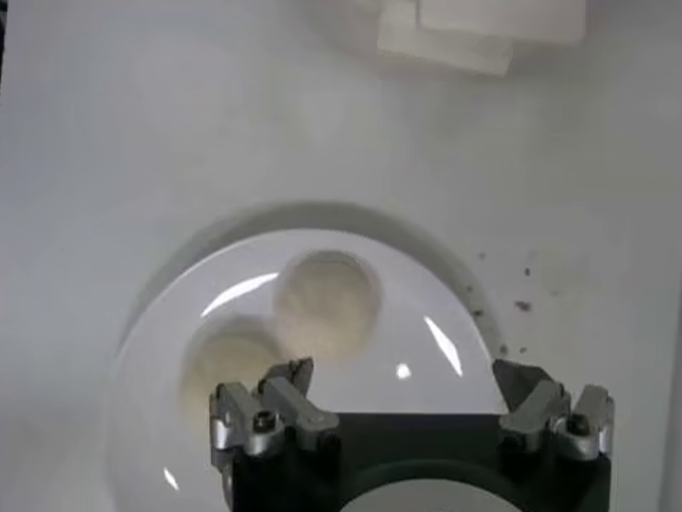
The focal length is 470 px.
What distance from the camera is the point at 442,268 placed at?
40.1 cm

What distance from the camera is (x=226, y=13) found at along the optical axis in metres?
0.397

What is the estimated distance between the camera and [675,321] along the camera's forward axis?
0.405 metres

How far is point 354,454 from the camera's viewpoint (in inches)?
5.74

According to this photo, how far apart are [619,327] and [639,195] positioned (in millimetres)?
120

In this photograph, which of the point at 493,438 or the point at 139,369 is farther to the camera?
the point at 139,369

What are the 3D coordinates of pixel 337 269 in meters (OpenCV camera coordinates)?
(-0.002, 0.011, 0.385)

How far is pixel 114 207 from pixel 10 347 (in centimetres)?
13.6

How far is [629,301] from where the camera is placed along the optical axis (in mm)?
404

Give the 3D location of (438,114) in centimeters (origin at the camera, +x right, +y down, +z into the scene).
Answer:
(8.4, -12.1, 40.0)

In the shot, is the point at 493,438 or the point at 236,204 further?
the point at 236,204

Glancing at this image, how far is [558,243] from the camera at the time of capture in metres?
0.403

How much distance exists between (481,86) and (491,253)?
14.6 centimetres

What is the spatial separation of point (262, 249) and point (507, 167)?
22.0 cm

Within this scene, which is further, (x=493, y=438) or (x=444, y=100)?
(x=444, y=100)

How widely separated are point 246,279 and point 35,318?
17.0 cm

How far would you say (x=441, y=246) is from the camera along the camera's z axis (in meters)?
0.401

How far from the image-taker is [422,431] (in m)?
0.155

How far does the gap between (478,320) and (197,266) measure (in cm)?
23.6

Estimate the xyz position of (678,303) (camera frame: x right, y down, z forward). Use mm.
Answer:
(309, 43, 405)

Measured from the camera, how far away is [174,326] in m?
0.379
